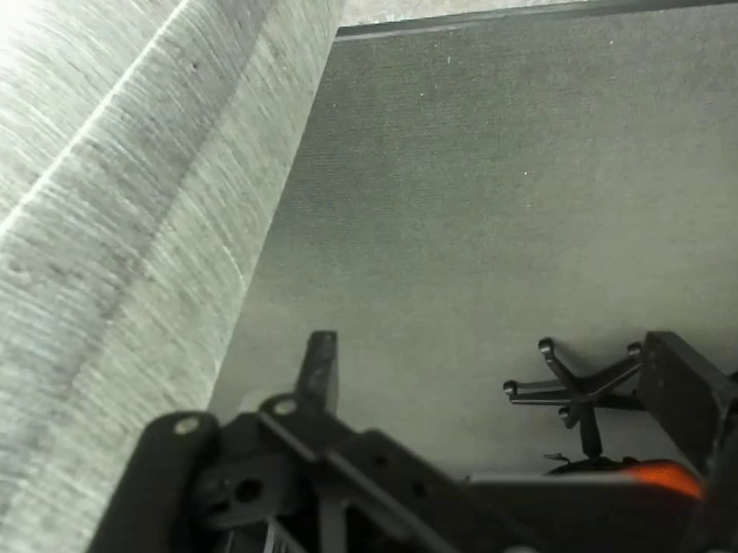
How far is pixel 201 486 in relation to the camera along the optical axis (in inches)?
3.95

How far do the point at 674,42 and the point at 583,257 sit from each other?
2.485 ft

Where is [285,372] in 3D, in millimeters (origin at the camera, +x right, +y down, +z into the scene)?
(-425, 493, 2884)

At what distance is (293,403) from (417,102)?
1.645 metres

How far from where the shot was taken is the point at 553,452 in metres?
3.058

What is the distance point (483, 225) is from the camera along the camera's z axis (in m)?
1.952

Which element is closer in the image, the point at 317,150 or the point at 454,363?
the point at 317,150

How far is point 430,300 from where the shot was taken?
7.486ft

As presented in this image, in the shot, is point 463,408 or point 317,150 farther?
point 463,408

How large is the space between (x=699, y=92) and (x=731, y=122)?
0.138 metres

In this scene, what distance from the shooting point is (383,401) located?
115.27 inches

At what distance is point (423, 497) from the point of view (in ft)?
0.283

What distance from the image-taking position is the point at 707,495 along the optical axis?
0.080 meters

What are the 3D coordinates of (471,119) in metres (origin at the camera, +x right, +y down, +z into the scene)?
(0.306, -0.469, 1.678)

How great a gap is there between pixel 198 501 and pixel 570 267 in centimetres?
207.4

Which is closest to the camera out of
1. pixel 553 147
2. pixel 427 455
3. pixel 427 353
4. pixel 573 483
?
pixel 573 483

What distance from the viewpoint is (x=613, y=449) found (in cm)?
281.8
